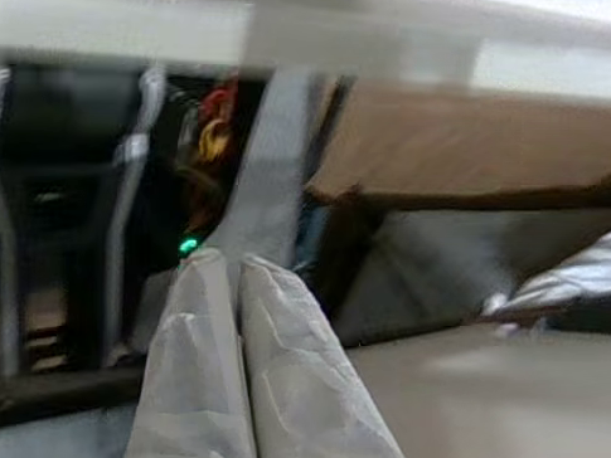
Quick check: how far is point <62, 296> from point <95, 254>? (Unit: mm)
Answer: Close to 53 millimetres.
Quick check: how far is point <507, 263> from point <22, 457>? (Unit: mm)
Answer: Close to 992 millimetres.
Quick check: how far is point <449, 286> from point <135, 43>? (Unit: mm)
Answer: Close to 993 millimetres.
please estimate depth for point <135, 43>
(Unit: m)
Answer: 0.232 metres.
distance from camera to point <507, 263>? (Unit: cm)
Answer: 120.5 centimetres.
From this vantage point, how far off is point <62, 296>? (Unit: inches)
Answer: Looks like 29.4 inches.
